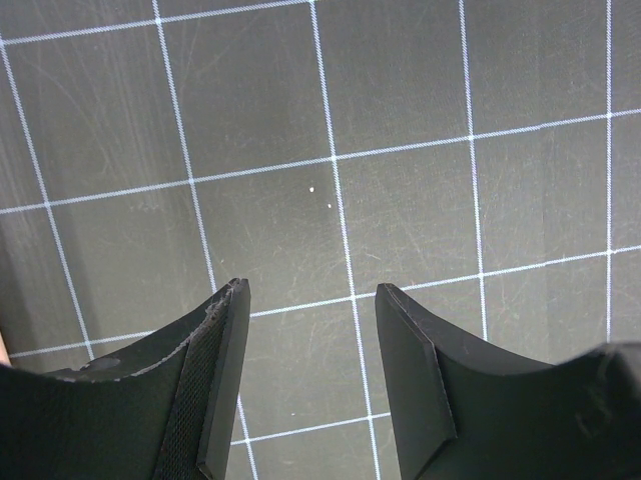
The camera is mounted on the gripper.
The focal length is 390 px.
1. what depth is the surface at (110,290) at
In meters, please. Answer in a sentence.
From the lens, the surface at (110,290) is about 0.294 m away.
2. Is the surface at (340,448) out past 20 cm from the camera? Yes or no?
yes
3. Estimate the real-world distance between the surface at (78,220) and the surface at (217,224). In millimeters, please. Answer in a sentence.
In the real scene, the surface at (78,220) and the surface at (217,224) are separated by 100 mm, point to point.
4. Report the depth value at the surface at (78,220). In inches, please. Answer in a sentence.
In this image, the depth of the surface at (78,220) is roughly 11.1 in.
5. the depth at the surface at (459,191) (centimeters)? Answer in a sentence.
The depth of the surface at (459,191) is 29.9 cm.
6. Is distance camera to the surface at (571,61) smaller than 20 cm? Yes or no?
no
